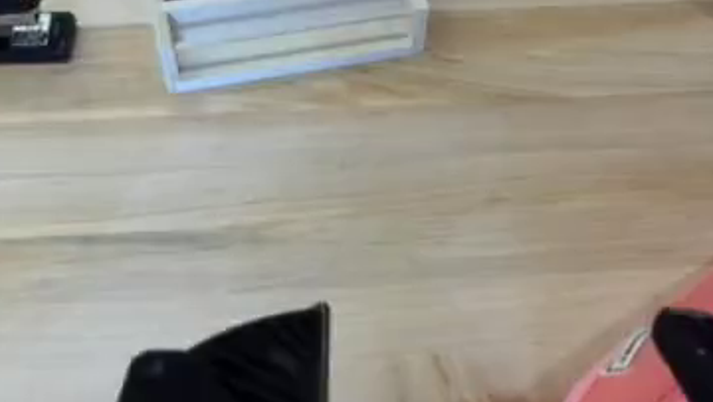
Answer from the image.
(1) Let me know the depth of the spot at column 298, row 244. [centimetres] Just the number.
Solution: 44.0
(2) Depth difference? the spot at column 214, row 84 vs. the spot at column 304, row 252. [centimetres] Just the number.
Solution: 7.0
(3) If you stretched a string from the spot at column 214, row 84 straight to the spot at column 696, row 240, how long would it be? [centimetres] Just the number.
Solution: 33.0
(4) the spot at column 412, row 347 vs the spot at column 101, row 169, which is further away
Solution: spot at column 101, row 169
(5) Q: distance between the spot at column 304, row 252 and the spot at column 101, row 169? [centimetres] Just the number.
Solution: 14.6
(6) Estimate the real-world distance between the spot at column 307, row 280 and the spot at column 298, row 244. [centimetres] Just the number.
Solution: 2.5
(7) Depth of the spot at column 696, row 240 from the viewer? [centimetres] Just the number.
Solution: 45.3
(8) What's the camera depth reading for the spot at column 307, row 280? [centimetres] Just the number.
Solution: 42.7
